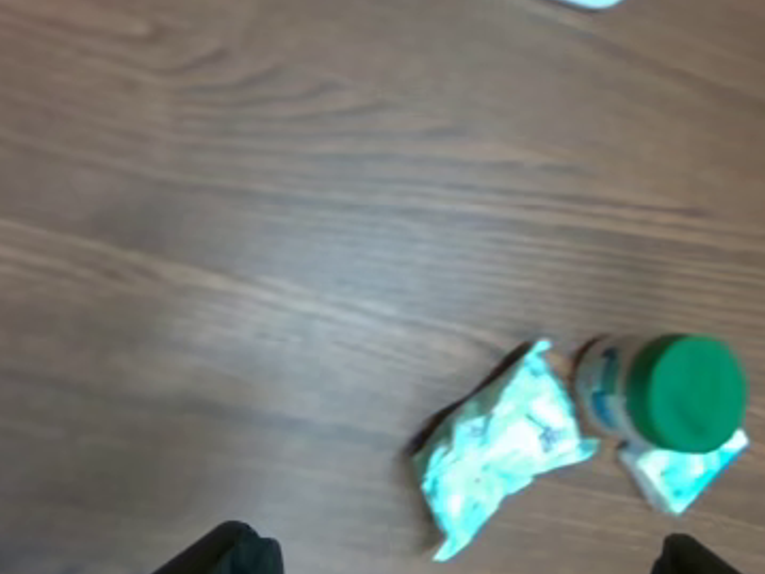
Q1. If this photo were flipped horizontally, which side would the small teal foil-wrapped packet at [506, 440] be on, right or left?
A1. left

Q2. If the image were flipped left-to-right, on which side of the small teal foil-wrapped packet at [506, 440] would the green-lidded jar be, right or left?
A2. left

